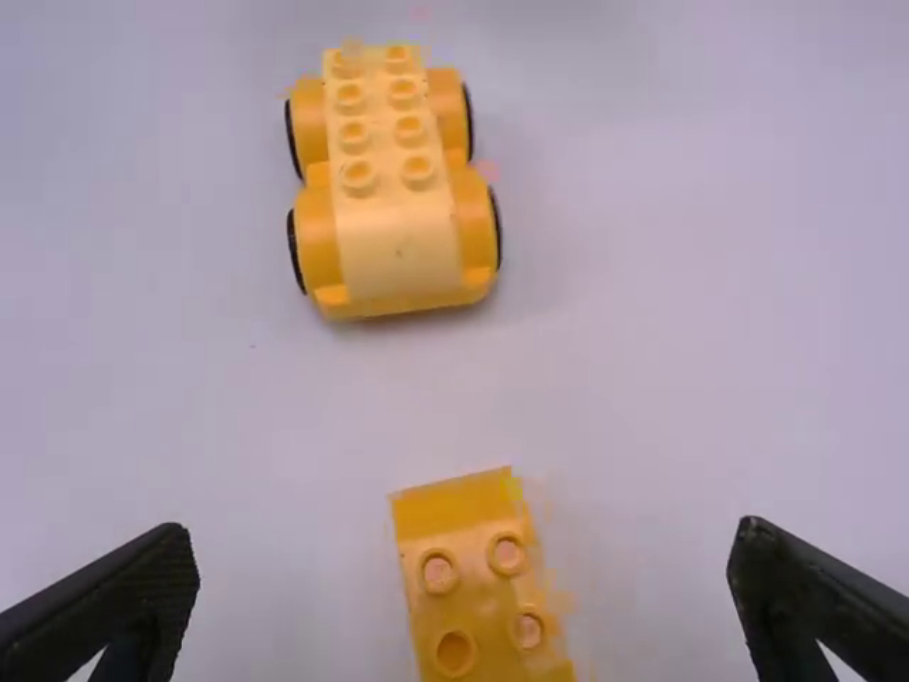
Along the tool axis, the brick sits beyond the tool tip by 1.3 centimetres.
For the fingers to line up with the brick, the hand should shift 0.4 centimetres right.
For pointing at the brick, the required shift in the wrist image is down.
